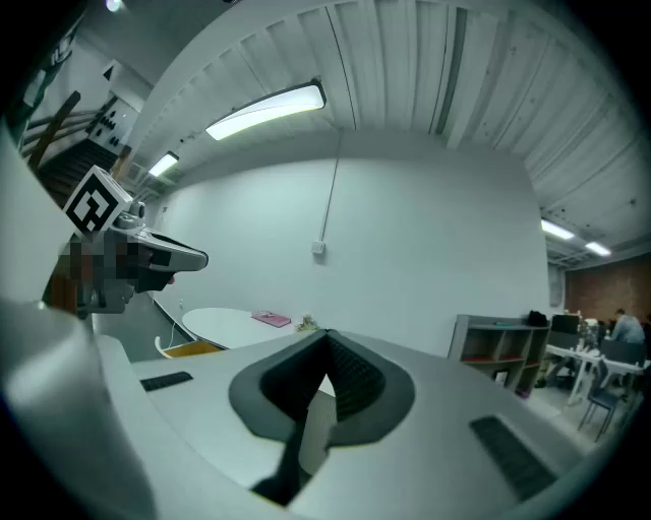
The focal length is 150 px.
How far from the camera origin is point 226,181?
163.5 centimetres

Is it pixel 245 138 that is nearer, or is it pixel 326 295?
pixel 326 295

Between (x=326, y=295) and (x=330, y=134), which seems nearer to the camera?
(x=326, y=295)

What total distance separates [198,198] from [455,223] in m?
2.978

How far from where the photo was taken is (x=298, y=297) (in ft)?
3.531

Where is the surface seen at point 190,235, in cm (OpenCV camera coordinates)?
(-183.8, -29.5, 166.8)

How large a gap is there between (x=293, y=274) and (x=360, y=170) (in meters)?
0.988

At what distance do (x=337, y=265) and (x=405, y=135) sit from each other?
4.354 ft

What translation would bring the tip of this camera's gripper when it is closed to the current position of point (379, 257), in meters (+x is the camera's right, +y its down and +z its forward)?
(0.357, -0.049, 0.865)

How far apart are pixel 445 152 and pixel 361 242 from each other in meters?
1.097

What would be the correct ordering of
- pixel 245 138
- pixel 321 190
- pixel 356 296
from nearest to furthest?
1. pixel 356 296
2. pixel 321 190
3. pixel 245 138

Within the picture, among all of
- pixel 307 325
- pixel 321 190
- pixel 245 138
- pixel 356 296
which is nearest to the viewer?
pixel 307 325

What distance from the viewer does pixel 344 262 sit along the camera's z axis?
3.387ft

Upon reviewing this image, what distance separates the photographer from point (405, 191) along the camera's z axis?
3.279 ft

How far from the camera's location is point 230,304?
4.090 ft

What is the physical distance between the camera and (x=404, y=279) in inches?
35.52

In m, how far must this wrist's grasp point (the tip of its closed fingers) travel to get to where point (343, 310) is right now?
0.925

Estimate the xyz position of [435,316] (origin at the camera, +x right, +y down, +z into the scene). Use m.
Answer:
(0.683, 0.373, 0.803)

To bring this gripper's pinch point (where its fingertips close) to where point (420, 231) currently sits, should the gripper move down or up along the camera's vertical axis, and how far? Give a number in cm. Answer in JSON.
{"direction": "up", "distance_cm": 22.6}

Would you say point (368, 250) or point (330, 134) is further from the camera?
point (330, 134)

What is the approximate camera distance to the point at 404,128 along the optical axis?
3.558 ft

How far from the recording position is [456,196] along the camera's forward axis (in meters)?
0.883

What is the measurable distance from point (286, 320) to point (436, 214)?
1283 mm

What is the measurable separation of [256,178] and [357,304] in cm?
157.6

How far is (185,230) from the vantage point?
174.6 cm

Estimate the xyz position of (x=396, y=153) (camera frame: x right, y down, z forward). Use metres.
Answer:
(0.582, -0.861, 1.073)

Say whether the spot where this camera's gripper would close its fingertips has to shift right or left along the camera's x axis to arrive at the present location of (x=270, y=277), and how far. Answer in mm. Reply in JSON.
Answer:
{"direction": "left", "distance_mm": 442}
